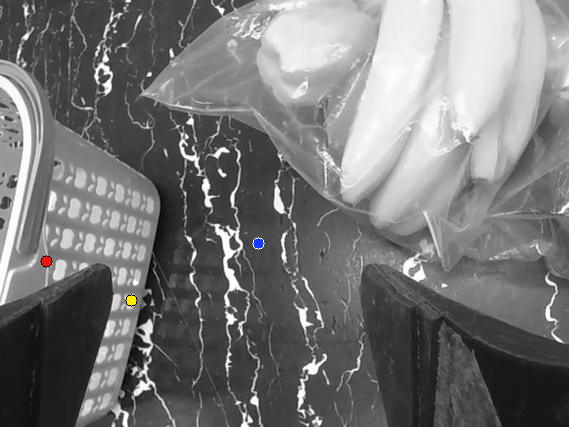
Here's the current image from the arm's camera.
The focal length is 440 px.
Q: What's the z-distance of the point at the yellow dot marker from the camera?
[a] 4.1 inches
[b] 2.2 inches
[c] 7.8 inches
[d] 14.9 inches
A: [d]
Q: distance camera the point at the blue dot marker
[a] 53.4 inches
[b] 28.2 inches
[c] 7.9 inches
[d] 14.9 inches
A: [d]
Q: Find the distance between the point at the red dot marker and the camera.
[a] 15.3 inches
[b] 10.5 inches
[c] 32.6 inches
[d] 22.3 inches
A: [b]
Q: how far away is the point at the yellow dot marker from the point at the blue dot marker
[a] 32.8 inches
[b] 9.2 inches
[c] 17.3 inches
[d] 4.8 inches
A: [d]
